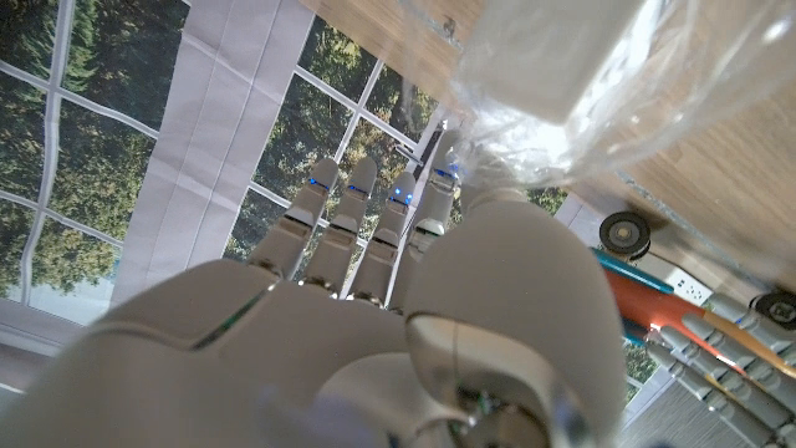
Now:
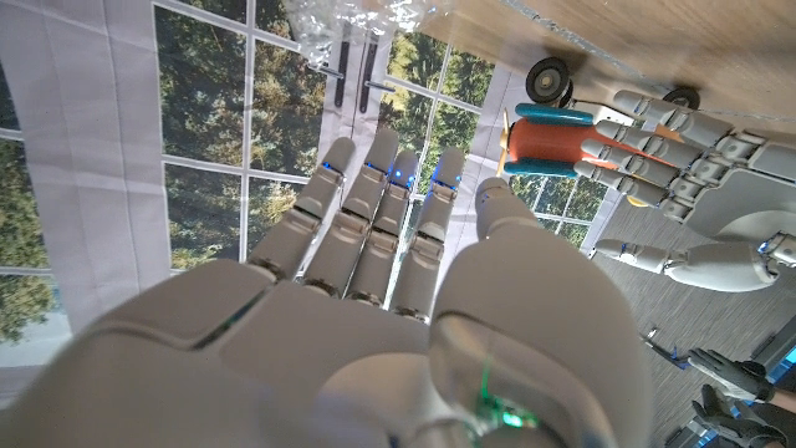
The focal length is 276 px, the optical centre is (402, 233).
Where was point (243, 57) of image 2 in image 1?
[345, 127]
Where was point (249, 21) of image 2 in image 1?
[360, 102]
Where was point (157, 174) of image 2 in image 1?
[239, 195]
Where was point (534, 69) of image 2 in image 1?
[611, 217]
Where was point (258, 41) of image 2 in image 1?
[361, 118]
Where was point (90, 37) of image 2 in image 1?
[238, 83]
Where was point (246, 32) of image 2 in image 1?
[355, 110]
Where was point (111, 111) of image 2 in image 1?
[228, 137]
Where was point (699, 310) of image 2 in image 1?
out of view
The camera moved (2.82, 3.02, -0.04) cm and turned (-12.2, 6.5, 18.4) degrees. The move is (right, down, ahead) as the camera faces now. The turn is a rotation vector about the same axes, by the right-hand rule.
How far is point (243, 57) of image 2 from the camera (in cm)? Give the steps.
In image 1: (345, 127)
Lens distortion: small, but non-square pixels can throw off triangulation
Estimated depth ≈ 42.3 cm
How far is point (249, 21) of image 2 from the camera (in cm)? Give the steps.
In image 1: (360, 102)
Lens distortion: small, but non-square pixels can throw off triangulation
Estimated depth ≈ 40.8 cm
